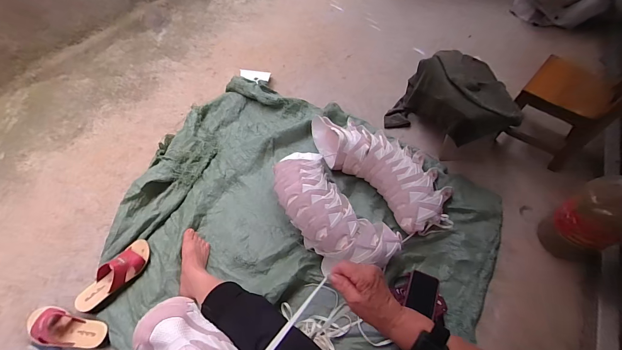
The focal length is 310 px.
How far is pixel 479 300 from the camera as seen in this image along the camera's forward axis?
879mm

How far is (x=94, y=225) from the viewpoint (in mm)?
1038

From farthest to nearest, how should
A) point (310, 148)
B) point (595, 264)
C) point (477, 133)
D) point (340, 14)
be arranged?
1. point (340, 14)
2. point (310, 148)
3. point (477, 133)
4. point (595, 264)

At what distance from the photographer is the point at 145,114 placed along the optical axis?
1.365 m

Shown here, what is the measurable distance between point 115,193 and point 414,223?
3.415 feet

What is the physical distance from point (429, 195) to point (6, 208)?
144.5 cm

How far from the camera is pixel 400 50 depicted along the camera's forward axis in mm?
1635

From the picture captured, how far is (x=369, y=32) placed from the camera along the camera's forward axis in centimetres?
172.9

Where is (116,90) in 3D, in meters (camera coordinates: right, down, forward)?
(-0.932, -0.402, 1.476)

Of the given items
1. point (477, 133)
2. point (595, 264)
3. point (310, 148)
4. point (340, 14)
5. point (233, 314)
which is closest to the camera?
point (233, 314)

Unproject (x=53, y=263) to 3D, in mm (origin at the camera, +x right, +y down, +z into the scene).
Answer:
(-792, 273, 949)

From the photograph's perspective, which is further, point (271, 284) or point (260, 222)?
point (260, 222)

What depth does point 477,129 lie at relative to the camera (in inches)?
41.43

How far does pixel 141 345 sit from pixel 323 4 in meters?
1.967

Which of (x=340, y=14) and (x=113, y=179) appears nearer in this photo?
(x=113, y=179)

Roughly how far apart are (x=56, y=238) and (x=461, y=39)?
79.86 inches

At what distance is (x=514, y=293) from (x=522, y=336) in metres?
0.114

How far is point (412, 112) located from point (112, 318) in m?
1.271

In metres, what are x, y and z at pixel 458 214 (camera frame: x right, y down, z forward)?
(0.497, 0.133, 1.039)

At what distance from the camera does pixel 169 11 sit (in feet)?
6.260

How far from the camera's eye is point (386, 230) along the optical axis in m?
0.898

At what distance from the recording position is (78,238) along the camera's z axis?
1.005 m

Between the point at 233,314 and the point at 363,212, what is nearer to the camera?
the point at 233,314
